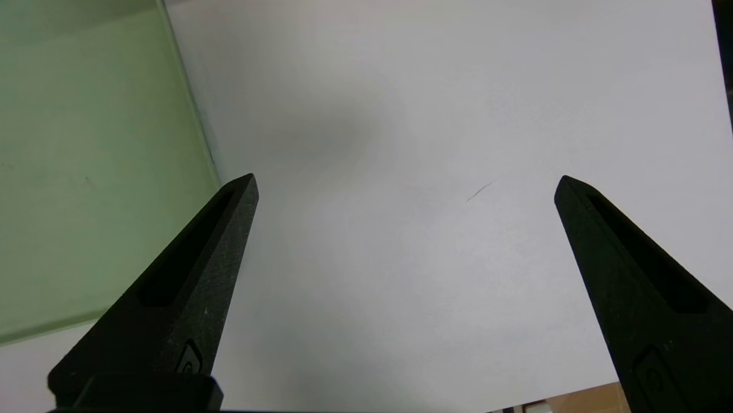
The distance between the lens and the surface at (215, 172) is 0.319 m.
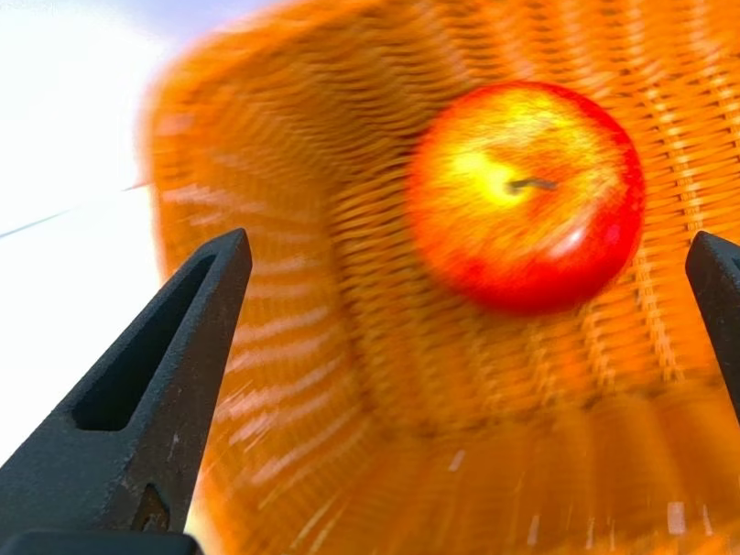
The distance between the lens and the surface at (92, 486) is 0.068 m.
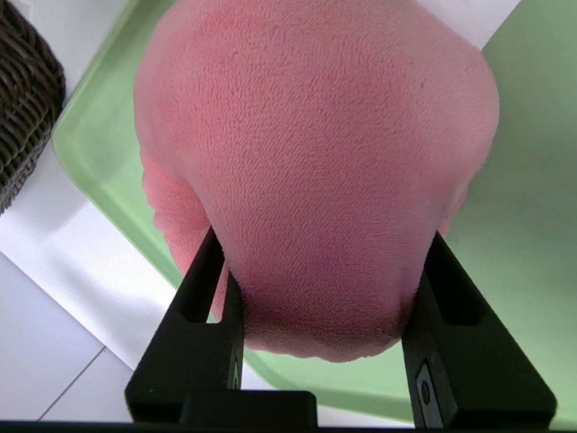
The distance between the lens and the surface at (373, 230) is 0.079 m.
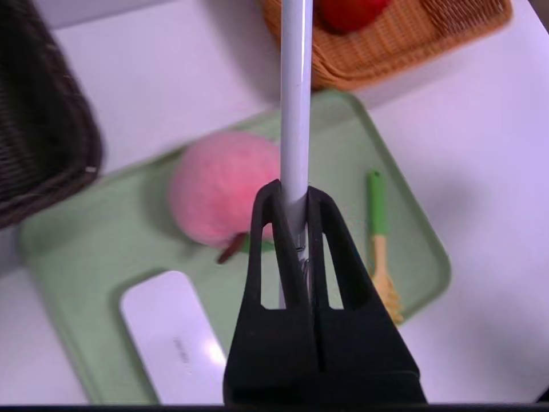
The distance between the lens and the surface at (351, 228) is 0.411 m.
